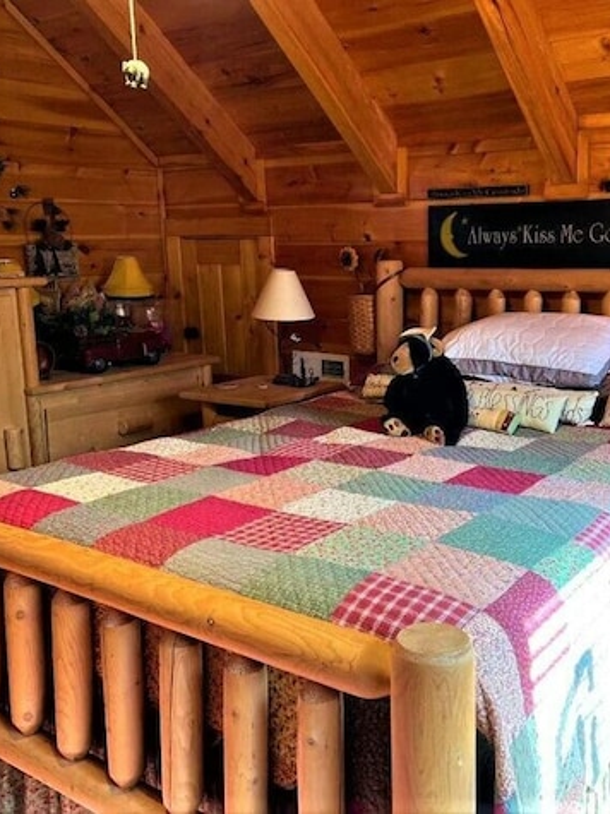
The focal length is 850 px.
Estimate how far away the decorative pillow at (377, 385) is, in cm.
295.3
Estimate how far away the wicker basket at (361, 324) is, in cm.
348.2
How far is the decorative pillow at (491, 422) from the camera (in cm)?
251.2
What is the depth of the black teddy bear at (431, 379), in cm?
251.2
